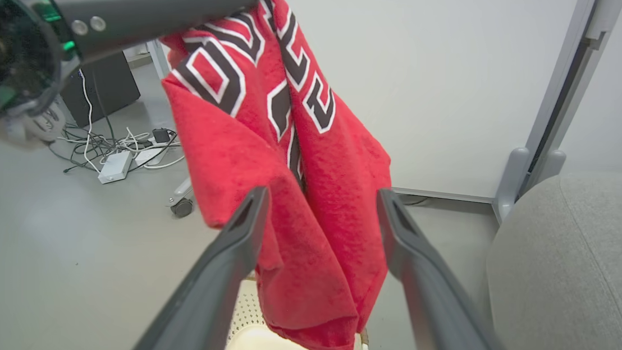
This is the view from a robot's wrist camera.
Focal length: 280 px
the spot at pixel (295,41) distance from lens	0.138 metres.
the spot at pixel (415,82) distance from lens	0.631 metres.
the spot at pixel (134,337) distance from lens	0.586 metres.
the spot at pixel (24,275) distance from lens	0.770 metres.
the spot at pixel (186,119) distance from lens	0.107 metres.
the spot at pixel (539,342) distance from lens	0.283 metres.
